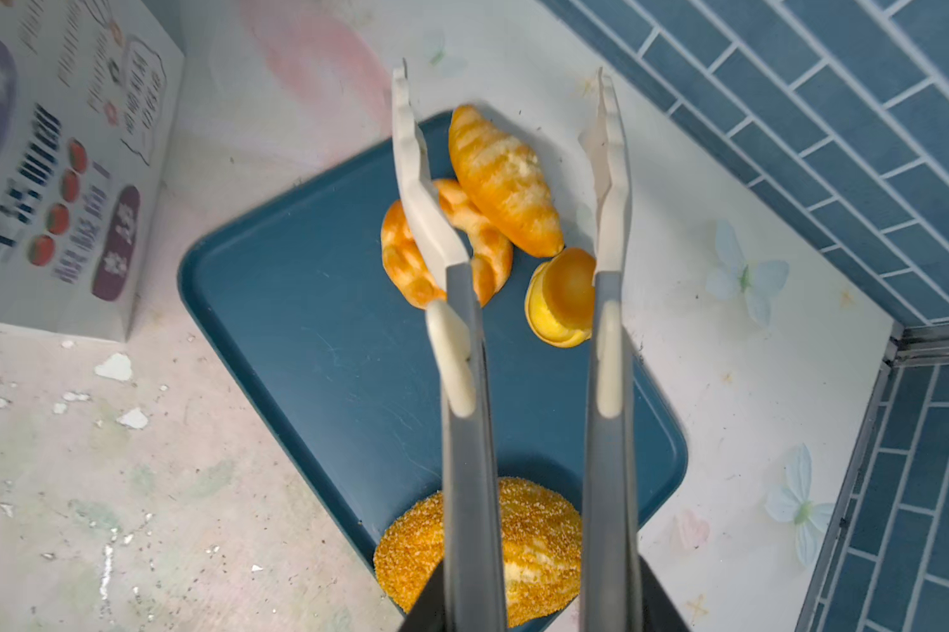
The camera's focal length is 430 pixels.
In the photo, does the croissant near (x=496, y=166) appear to the left of the hand? Return JSON. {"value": true}
Before grasping, in my camera's picture, do I need to go up or down to point straight at the croissant near (x=496, y=166)? Return JSON. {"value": "up"}
What's the distance from the claw tips to the yellow bun near (x=543, y=527) (centimetres)? A rough figure will do. Return JSON. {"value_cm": 23}
How far ahead, along the approach direction, is the croissant near (x=496, y=166) from the gripper fingers (centimetres)? A rough figure will do. Return JSON. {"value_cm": 28}
The gripper needs to line up with the dark blue tray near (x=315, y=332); what side-to-side move does that take (centimetres)? A rough figure will do. Return JSON. Count right as positive. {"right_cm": -17}
In the direction the gripper is pointing, how far off is the dark blue tray (centimetres)? A rough figure will do. Return JSON. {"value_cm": 24}
